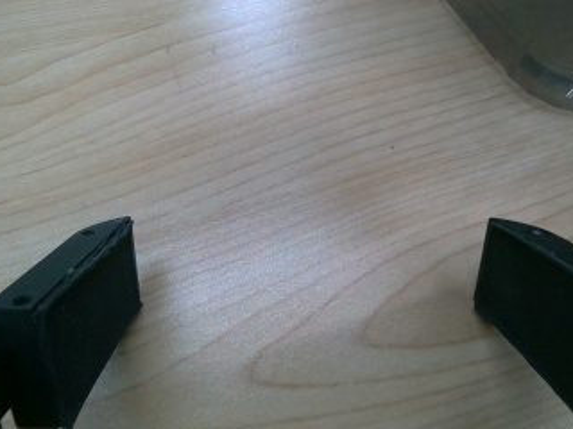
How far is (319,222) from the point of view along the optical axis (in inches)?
4.37

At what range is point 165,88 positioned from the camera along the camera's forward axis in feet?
0.435

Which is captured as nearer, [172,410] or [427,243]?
[172,410]

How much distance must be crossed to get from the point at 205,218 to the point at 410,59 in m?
0.095

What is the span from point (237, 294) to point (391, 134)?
0.070 meters

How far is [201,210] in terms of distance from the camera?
11.2 cm

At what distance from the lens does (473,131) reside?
0.419ft

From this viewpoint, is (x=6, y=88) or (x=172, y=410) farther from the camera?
(x=6, y=88)

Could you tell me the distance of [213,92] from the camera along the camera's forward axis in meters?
0.132

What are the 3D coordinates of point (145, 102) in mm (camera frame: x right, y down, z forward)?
(-48, -38, 129)

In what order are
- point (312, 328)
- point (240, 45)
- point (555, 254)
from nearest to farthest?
point (555, 254) < point (312, 328) < point (240, 45)

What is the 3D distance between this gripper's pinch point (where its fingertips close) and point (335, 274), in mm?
15

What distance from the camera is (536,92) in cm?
13.5

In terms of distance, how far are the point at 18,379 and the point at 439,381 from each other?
0.282 feet

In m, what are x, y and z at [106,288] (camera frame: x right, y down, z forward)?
(-0.035, 0.015, 0.075)

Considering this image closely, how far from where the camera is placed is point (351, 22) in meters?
0.150

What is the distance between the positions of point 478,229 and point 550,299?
44 millimetres

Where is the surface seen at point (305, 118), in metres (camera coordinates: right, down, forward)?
(0.006, -0.031, 0.128)

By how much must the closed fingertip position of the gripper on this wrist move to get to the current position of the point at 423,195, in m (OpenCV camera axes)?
(0.035, -0.013, 0.002)

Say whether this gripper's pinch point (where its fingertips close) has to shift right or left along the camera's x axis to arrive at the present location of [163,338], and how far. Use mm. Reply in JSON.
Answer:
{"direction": "left", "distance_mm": 36}

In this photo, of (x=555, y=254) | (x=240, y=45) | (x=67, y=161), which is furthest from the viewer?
(x=240, y=45)

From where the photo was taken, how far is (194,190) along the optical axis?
0.375 feet

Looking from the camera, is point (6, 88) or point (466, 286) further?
point (6, 88)

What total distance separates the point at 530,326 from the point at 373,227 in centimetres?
4.6

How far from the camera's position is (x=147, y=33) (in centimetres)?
14.5

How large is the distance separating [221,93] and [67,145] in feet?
0.172

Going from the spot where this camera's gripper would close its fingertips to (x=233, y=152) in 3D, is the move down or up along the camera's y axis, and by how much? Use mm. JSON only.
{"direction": "up", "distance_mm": 27}
